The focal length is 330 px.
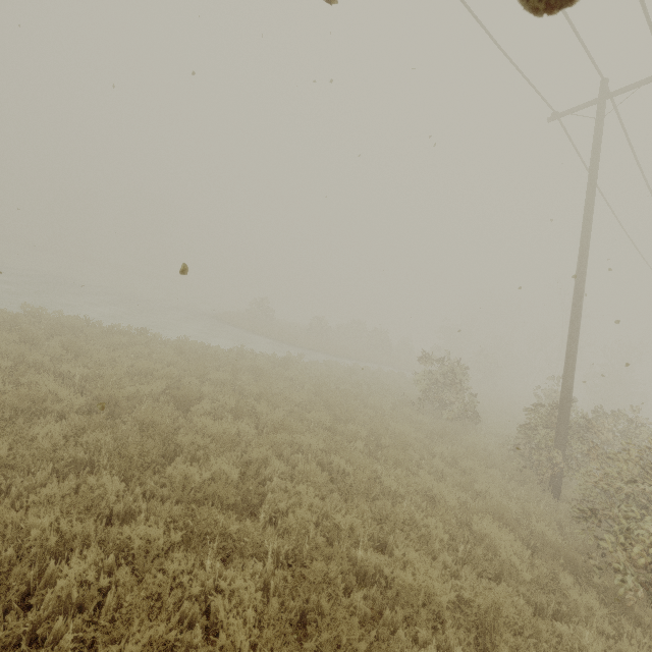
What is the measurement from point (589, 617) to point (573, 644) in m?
0.78

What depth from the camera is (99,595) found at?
10.2ft

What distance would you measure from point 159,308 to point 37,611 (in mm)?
25365

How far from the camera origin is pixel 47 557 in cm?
329

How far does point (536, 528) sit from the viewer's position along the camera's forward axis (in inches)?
251

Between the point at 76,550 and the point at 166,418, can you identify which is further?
the point at 166,418

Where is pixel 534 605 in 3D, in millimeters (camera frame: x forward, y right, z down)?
(4652, 2973, 3991)

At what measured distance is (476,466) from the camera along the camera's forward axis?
833 cm

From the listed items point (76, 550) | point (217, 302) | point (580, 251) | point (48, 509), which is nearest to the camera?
point (76, 550)

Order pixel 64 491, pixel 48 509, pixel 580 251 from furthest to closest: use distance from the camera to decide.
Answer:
pixel 580 251 > pixel 64 491 > pixel 48 509

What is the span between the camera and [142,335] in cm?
1203

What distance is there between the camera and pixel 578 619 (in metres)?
4.52

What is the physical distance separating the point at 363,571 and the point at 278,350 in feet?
58.5

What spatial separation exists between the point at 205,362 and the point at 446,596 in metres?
9.98

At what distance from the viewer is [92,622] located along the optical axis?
301cm

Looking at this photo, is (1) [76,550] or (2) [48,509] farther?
(2) [48,509]

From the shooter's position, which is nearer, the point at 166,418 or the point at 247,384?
the point at 166,418

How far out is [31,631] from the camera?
2.81 metres

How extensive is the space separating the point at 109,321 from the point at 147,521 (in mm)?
15566

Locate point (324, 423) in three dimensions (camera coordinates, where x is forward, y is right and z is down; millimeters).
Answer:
(8734, -41, 2607)

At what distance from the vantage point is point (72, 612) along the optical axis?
3.06 meters
